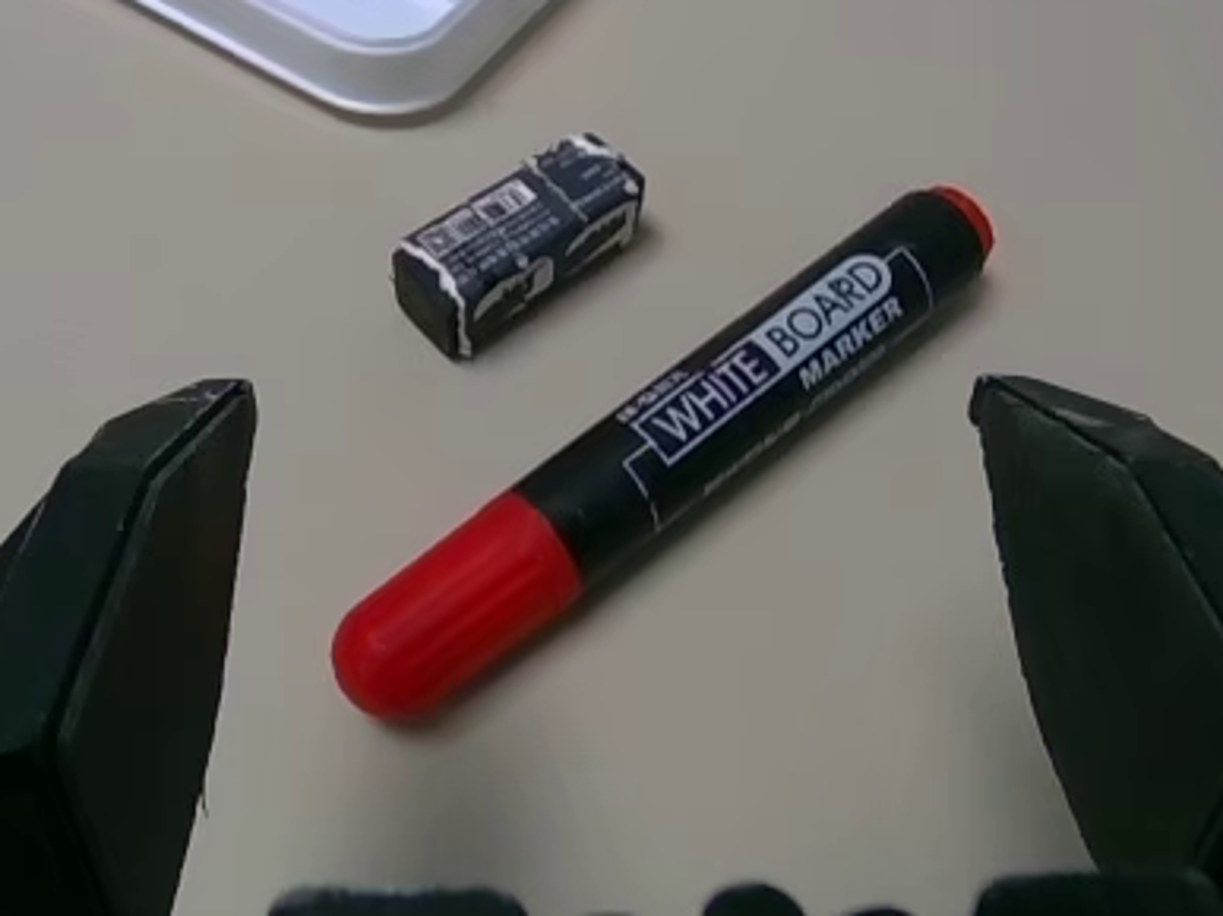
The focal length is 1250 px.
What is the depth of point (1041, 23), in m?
0.245
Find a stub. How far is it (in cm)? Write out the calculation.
Position in the image: (548, 225)
Edges: (409, 318), (629, 164)
Size in the image = sqrt((629 - 409)**2 + (318 - 164)**2) = 269 px
Physical size ~ 4.5 cm
Depth = focal length * physical size / size in the image = 1250 * 4.5 / 269 = 20.9 cm
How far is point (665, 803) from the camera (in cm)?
16.0
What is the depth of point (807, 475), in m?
0.188
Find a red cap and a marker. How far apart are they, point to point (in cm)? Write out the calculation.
Red cap: pixel (497, 576), depth ~ 16.4 cm
Marker: pixel (617, 488), depth ~ 17.2 cm
Offset in the image plane ~ 2.0 cm
Depth offset = 17.2 - 16.4 = 0.8 cm
Total distance = sqrt(offset in the image plane**2 + depth offset**2) = sqrt(2.0**2 + 0.8**2) = 2.2 cm
